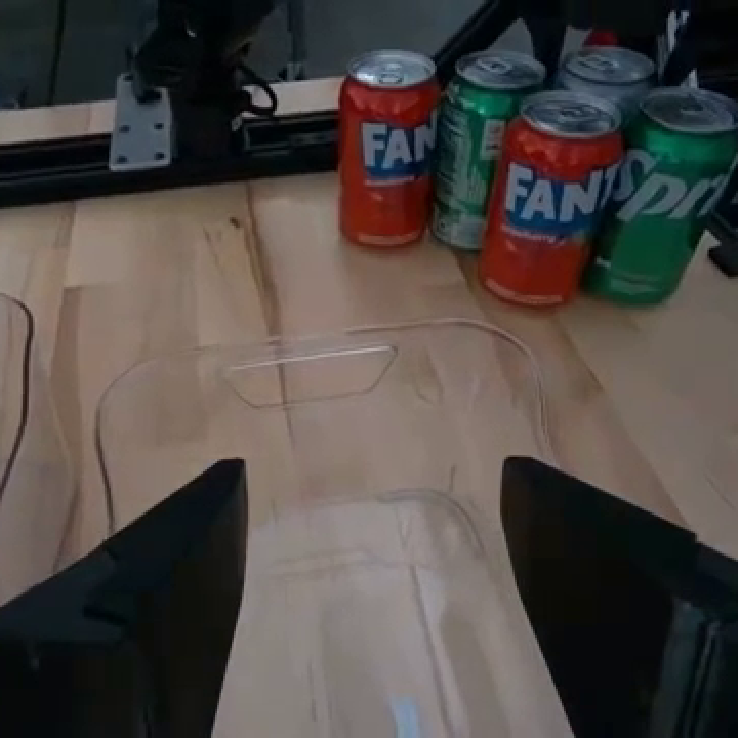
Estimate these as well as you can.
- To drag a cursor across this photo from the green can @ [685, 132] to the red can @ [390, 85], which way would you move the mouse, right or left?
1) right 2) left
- 2) left
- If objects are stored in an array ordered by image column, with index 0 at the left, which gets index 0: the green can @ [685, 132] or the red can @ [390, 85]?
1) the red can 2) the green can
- 1) the red can
